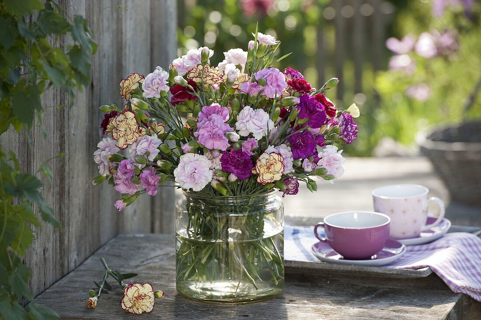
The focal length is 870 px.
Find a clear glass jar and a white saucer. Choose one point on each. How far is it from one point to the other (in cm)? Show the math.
Clear glass jar: pixel (229, 247), depth ≈ 124.7 cm
White saucer: pixel (374, 261), depth ≈ 134.3 cm
Offset in the image plane ≈ 22.4 cm
Depth offset = 134.3 - 124.7 = 9.6 cm
Distance = √(offset in the image plane² + depth offset²) = √(22.4² + 9.6²) = 24.4 cm
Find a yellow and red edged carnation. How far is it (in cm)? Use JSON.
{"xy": [125, 129], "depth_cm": 122.6}
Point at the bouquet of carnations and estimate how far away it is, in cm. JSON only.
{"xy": [224, 158], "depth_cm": 118.7}
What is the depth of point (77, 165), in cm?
140.6
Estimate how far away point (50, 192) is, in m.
1.330
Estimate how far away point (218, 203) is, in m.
1.242
